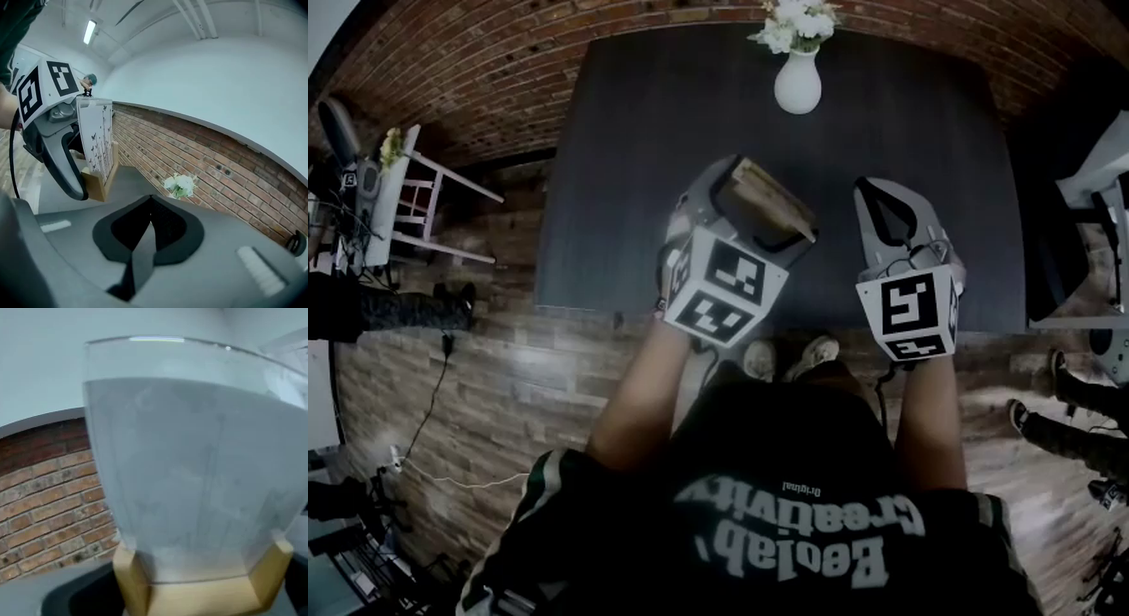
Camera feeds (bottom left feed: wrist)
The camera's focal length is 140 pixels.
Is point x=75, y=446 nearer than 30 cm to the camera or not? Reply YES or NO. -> NO
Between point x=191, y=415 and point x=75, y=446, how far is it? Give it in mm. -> Roughly 714 mm in a straight line.
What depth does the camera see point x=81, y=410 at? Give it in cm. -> 57.5 cm.
